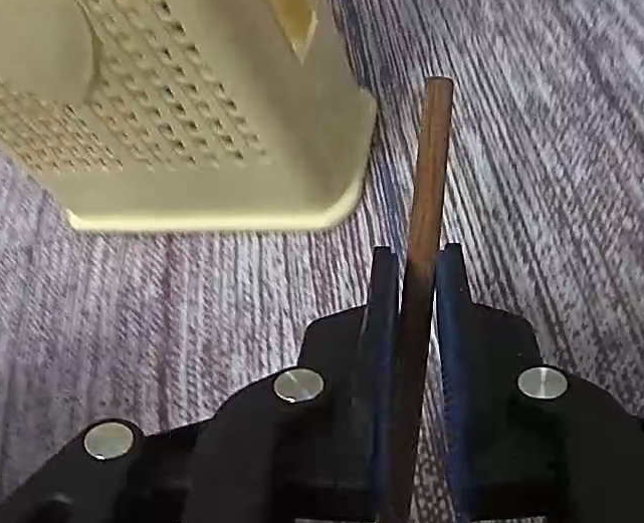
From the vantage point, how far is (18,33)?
146 millimetres

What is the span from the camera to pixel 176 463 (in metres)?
0.079

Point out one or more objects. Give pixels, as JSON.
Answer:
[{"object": "brown chopstick", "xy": [425, 162]}]

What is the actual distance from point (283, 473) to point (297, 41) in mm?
128

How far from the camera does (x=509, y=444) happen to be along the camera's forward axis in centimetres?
7.7

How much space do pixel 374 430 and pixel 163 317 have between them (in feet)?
0.466

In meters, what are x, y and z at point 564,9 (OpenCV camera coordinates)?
(0.094, -0.096, 0.212)

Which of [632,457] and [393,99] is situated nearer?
[632,457]

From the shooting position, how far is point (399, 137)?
21.2 cm

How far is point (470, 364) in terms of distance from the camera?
0.289 feet

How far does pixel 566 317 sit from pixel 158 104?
12.6cm

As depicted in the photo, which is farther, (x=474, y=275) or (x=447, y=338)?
(x=474, y=275)

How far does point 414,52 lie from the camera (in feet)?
0.761

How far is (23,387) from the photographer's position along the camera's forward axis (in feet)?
0.710

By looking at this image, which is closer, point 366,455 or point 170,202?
point 366,455

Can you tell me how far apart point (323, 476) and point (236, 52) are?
10.5 centimetres

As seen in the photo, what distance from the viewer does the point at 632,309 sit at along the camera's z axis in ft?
0.494

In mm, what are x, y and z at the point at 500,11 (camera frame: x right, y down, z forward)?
(70, -98, 223)
